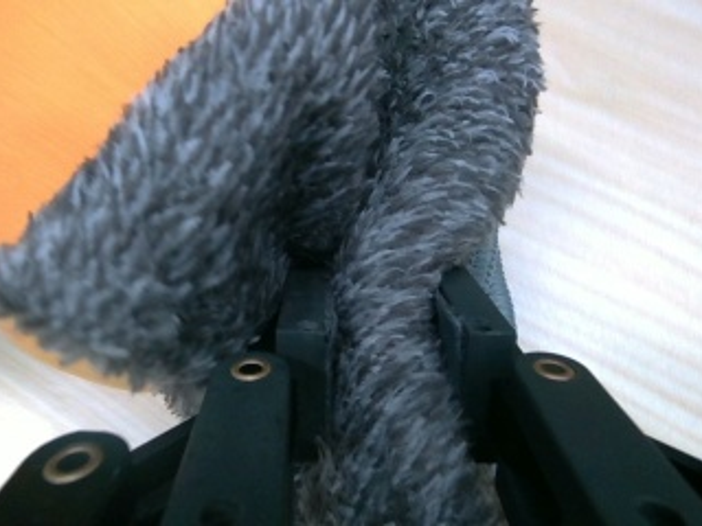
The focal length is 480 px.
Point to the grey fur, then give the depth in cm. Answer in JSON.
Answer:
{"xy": [385, 220], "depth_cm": 9.3}

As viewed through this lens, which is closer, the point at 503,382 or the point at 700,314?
the point at 503,382

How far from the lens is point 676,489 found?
50 millimetres

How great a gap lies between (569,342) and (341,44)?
0.454 ft

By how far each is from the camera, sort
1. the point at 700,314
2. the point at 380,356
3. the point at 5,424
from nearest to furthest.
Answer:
the point at 380,356 < the point at 5,424 < the point at 700,314

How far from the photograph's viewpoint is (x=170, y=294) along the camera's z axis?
77mm

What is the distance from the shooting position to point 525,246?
18.5 centimetres

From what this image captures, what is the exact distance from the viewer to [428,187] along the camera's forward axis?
3.67 inches

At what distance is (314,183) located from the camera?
0.092 m

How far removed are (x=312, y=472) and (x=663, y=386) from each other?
0.144m

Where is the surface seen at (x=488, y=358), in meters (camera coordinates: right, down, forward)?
(0.022, 0.015, 0.076)

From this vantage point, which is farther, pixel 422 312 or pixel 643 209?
pixel 643 209

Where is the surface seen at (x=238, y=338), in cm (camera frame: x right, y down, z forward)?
(-2.2, 1.5, 9.0)

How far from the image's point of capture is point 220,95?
0.243ft

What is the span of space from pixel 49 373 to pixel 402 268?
0.141 m

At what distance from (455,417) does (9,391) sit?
0.521 ft

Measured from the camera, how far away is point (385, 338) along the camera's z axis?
0.277 ft

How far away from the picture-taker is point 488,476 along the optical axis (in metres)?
0.077

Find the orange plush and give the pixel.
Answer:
[34, 99]
